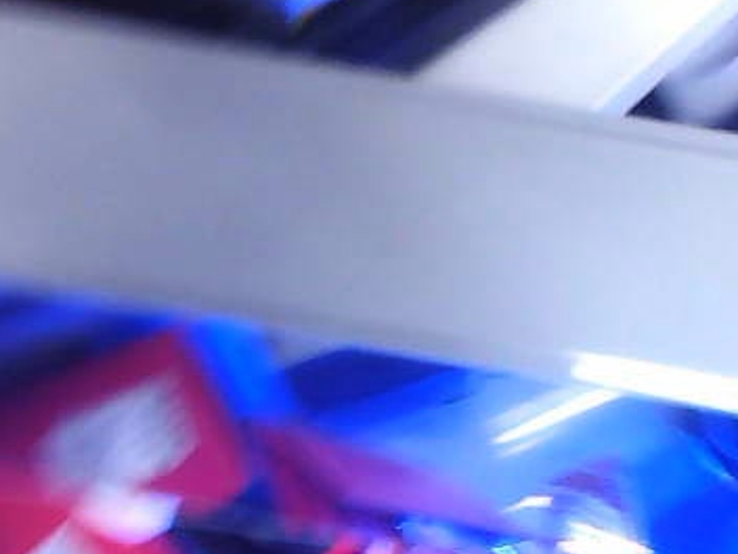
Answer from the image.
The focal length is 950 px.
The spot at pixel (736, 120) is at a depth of 0.680 m.
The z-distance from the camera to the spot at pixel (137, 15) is 0.396 m.
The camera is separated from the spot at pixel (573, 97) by 0.406 m.
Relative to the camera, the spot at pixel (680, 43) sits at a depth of 0.420 m.
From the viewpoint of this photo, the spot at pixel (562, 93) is 0.406 m away.
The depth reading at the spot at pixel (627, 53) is 0.412 m.
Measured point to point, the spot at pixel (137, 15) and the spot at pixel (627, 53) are 0.207 m apart.
